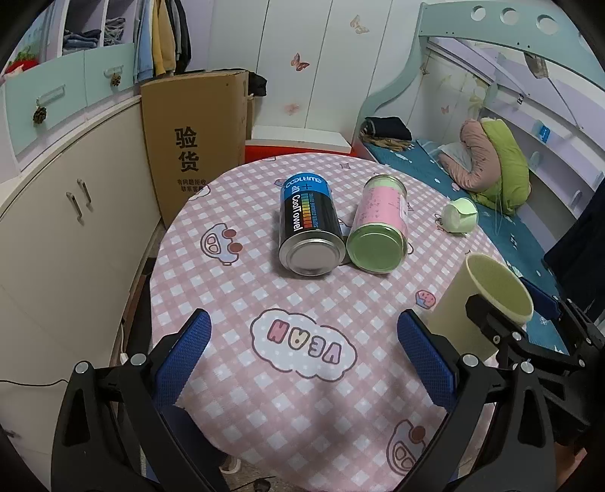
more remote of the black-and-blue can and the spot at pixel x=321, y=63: spot at pixel x=321, y=63
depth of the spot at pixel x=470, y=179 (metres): 1.17
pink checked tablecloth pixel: x=264, y=378
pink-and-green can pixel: x=380, y=227
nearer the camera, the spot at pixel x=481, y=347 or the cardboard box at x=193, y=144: spot at pixel x=481, y=347
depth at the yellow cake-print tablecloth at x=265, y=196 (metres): Yellow cake-print tablecloth not visible.
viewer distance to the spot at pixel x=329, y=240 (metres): 0.22
